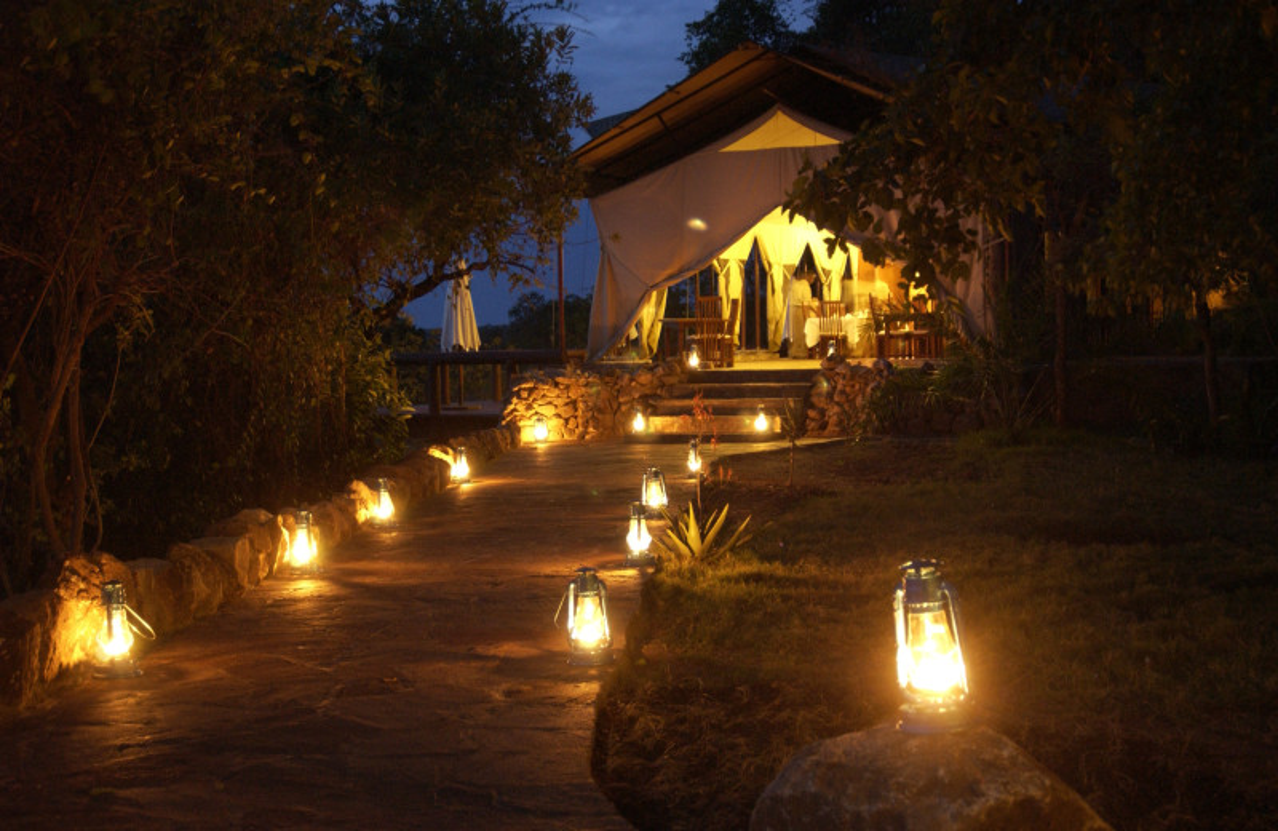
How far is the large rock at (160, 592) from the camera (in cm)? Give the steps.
Edges: (156, 558), (157, 636)
Physical size: about 34.8 cm
Size in the image = sqrt((157 - 156)^2 + (636 - 558)^2) = 78 px
Focal length: about 1160 px
Distance from the camera = focal length * physical size / size in the image = 1160 * 34.8 / 78 = 517.5 cm
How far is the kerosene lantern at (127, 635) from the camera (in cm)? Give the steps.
Edges: (121, 582), (116, 677)
Physical size: about 37.3 cm
Size in the image = sqrt((121 - 116)^2 + (677 - 582)^2) = 95 px
Distance from the camera = focal length * physical size / size in the image = 1160 * 37.3 / 95 = 455.5 cm
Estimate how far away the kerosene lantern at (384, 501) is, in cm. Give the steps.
Edges: (386, 478), (383, 524)
Physical size: about 33.5 cm
Size in the image = sqrt((386 - 383)^2 + (524 - 478)^2) = 46 px
Distance from the camera = focal length * physical size / size in the image = 1160 * 33.5 / 46 = 844.8 cm
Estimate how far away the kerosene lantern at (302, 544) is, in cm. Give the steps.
Edges: (304, 509), (304, 572)
Physical size: about 36.3 cm
Size in the image = 572 - 509 = 63 px
Distance from the camera = focal length * physical size / size in the image = 1160 * 36.3 / 63 = 668.4 cm
